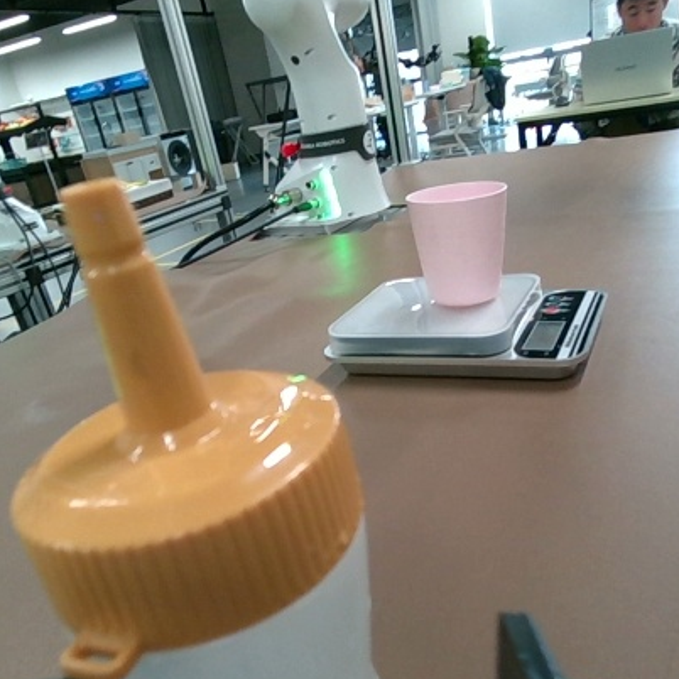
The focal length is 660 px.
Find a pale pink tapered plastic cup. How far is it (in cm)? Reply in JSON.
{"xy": [460, 220], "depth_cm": 46.5}
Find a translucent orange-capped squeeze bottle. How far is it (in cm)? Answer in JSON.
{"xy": [190, 524], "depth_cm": 9.1}
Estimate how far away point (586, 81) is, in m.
2.542
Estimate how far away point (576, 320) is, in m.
0.494
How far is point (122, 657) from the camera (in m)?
0.094
